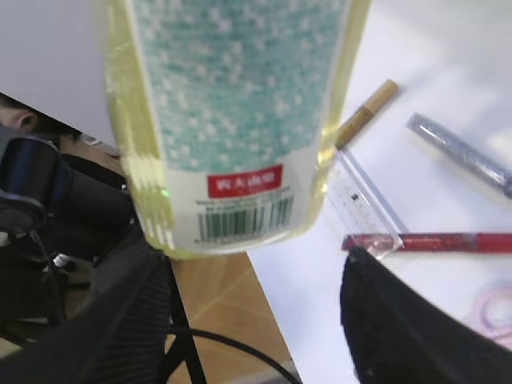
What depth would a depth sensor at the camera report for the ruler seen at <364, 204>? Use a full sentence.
The range from the camera to the ruler seen at <364, 204> is 34.0 cm.
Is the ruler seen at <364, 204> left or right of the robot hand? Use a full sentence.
The lateral correction needed for the ruler seen at <364, 204> is to the right.
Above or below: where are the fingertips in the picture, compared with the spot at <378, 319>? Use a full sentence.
In the picture, the fingertips are above the spot at <378, 319>.
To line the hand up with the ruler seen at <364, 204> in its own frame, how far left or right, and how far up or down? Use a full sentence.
It's 9.9 cm right and 8.9 cm down in the gripper's frame.
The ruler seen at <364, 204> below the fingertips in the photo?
No.
